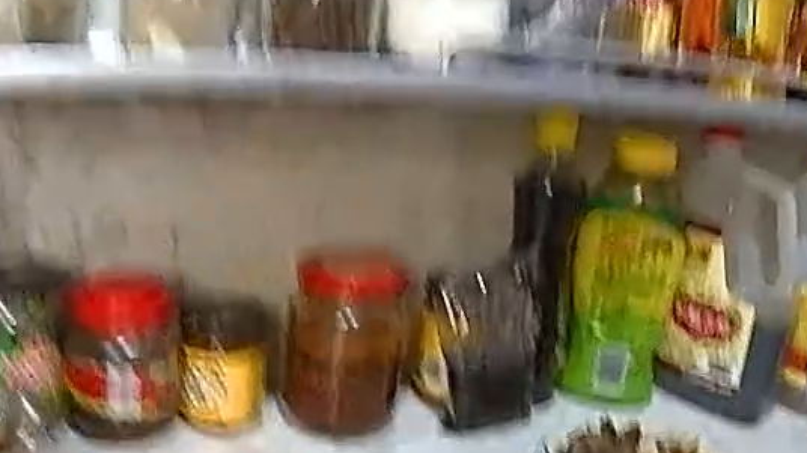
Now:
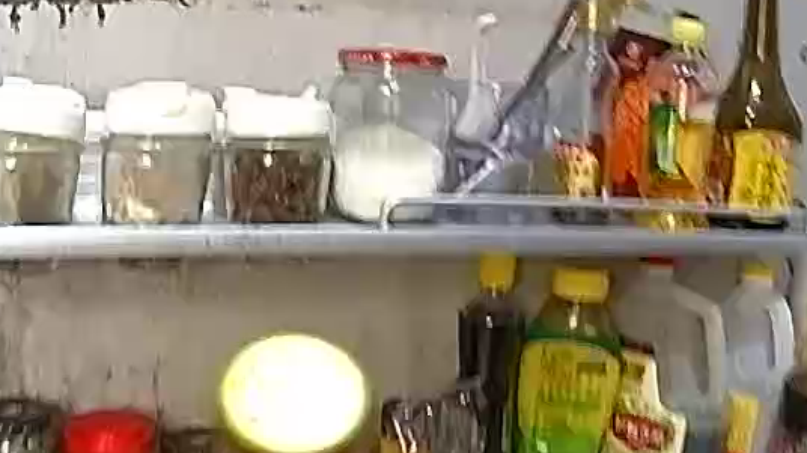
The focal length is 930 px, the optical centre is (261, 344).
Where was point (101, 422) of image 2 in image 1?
[113, 285]
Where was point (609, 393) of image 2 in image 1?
[672, 275]
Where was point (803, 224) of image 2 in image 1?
out of view
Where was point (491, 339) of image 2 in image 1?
[548, 208]
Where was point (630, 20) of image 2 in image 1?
out of view
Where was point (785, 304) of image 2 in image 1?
out of view
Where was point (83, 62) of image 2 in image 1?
out of view
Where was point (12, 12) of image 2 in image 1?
out of view
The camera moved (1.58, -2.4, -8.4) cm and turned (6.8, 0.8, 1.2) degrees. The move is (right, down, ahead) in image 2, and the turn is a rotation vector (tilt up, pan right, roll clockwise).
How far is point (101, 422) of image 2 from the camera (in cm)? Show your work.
Match in image 1: (113, 285)
Lens distortion: small
Corrected for the turn = (113, 285) rotated by (-6.8, -0.8, -1.2) degrees = (100, 399)
Shift in y = 399 - 422 = -23 px
Pixels from centre = 399 - 344 = 55 px
Depth = (focal length · move down - pixels from centre · move ahead) / shift = (930 · (-2.4) - 55 · (-8.4)) / (-23) = (-2232 - (-462)) / (-23) = -1770 / (-23) = 77.0 cm
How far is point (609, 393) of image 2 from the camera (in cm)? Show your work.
Match in image 1: (672, 275)
Lens distortion: too large to triangulate
Estimated depth ≈ 84.6 cm
